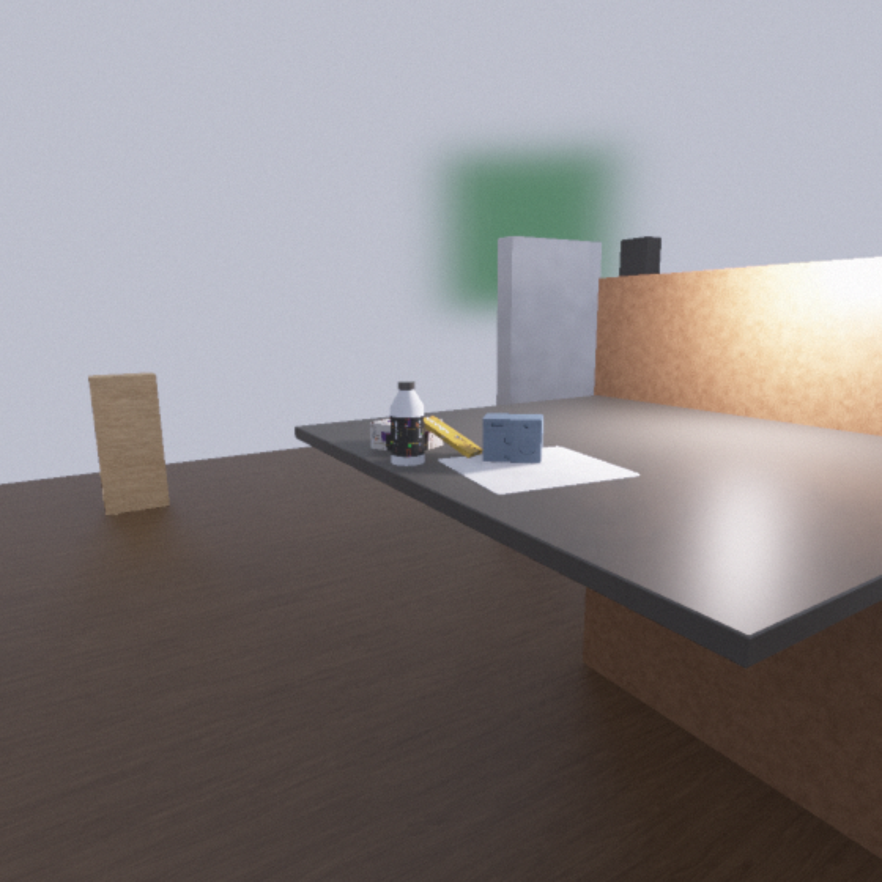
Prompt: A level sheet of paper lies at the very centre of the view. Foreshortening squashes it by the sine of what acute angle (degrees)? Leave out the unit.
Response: 12

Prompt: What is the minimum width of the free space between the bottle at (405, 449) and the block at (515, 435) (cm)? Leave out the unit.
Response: 10.0

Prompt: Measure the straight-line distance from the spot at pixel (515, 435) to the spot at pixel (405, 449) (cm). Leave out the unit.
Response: 18.9

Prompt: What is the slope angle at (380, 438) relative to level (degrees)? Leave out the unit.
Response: 90

